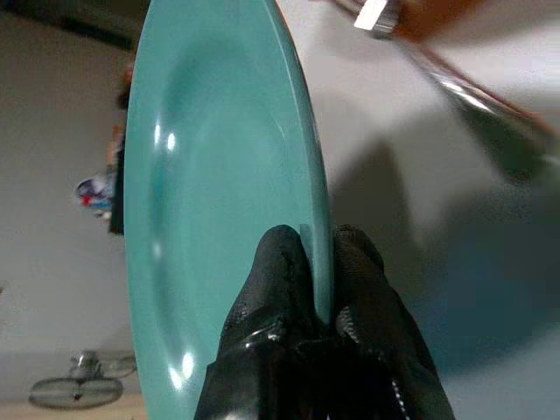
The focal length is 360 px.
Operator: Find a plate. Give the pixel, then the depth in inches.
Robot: [201, 174], 7 inches
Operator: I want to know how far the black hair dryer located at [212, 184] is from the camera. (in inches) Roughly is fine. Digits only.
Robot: No black hair dryer in view.
